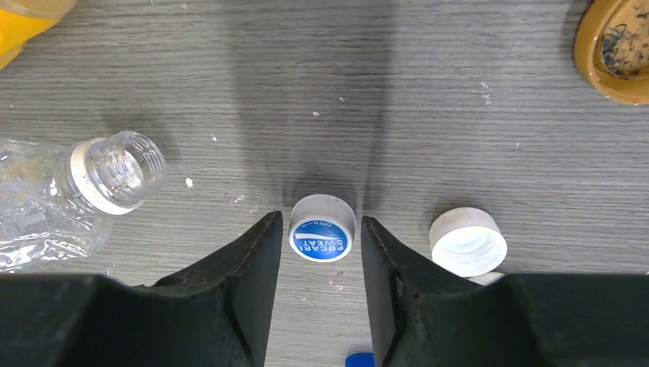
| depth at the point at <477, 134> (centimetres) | 13 |
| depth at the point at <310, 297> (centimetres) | 20 |
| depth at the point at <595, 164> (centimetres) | 13 |
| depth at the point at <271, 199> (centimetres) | 16 |
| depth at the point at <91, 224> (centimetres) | 13 |
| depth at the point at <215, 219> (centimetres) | 17 |
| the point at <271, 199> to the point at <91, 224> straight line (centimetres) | 7 |
